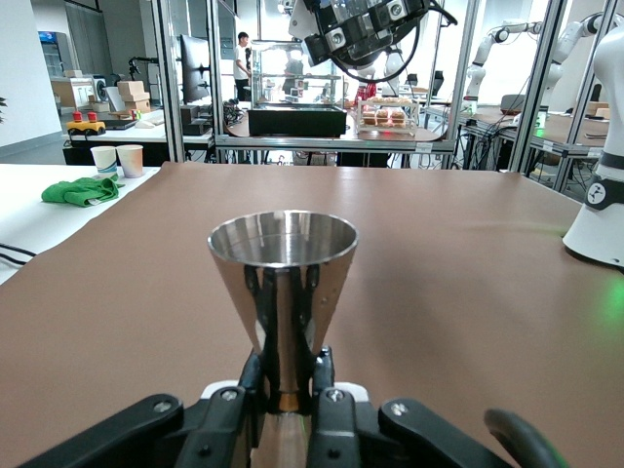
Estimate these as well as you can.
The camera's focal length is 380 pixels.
The segment joining the cup @ (283, 283) and the surface at (438, 192) has a length of 102cm.
Comparing the surface at (370, 205) and the surface at (77, 446), the more distant object is the surface at (370, 205).
The cup @ (283, 283) is at a depth of 11cm.
The distance from the surface at (77, 446) to the surface at (564, 331) is 55cm.
From the lens, the surface at (164, 34) is about 109cm away.
Compared with the surface at (278, 255), the surface at (41, 189) is farther from the lens by 85cm.
